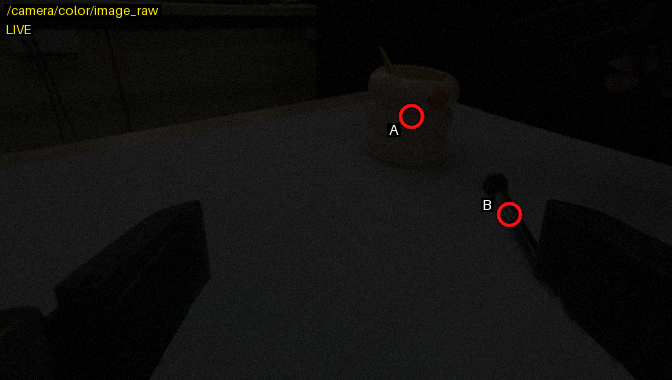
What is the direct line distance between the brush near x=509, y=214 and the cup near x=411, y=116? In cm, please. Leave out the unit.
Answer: 13.8
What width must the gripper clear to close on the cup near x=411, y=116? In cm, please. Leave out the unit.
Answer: 9.6
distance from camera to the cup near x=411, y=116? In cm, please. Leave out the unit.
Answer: 36.5
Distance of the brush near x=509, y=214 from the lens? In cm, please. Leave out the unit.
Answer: 31.0
